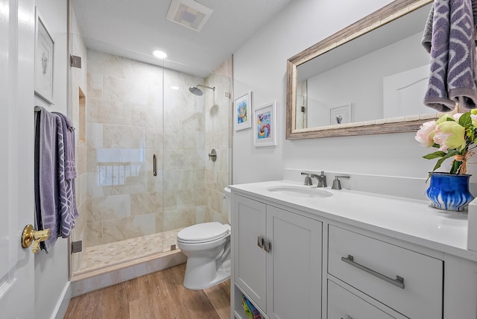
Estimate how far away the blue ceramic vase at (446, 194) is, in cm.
70.7
